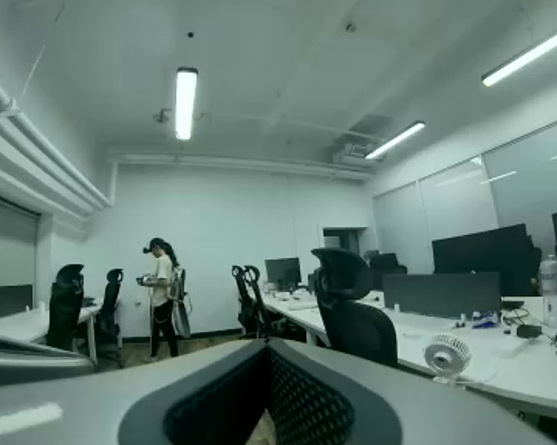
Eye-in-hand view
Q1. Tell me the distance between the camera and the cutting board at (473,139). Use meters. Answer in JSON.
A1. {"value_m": null}

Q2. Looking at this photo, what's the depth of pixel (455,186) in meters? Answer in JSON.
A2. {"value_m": 2.96}

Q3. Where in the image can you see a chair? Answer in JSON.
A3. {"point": [356, 314]}

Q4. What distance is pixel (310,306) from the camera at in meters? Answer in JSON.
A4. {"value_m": 1.95}

